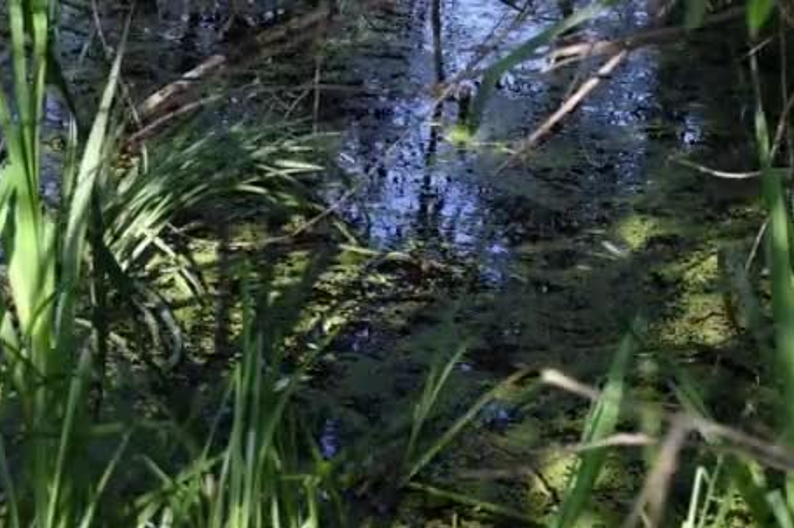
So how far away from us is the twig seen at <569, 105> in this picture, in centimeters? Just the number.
425.5
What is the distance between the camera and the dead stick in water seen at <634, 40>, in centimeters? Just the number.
417.9
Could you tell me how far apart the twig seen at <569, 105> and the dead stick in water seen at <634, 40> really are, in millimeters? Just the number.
173
